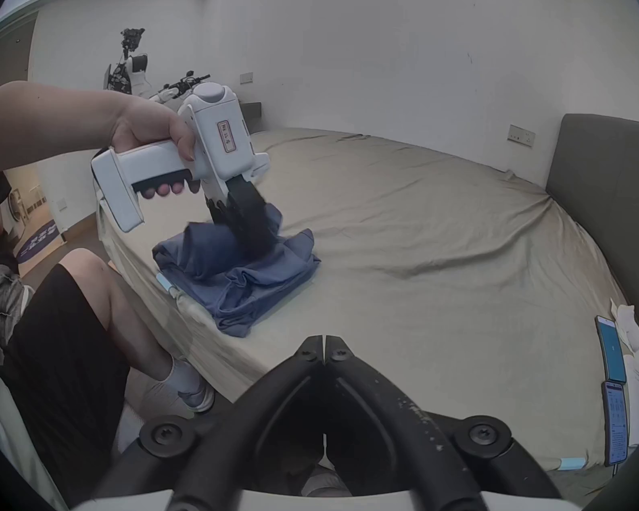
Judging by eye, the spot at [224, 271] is 31 cm from the camera.
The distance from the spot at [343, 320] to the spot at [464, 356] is 16 cm.
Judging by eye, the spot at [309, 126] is 159 cm from the camera.
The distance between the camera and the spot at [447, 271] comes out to 36 cm.
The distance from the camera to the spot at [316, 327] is 28 cm.
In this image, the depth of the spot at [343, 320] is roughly 29 cm.
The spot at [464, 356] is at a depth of 23 cm.
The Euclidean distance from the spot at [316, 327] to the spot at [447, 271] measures 25 cm.
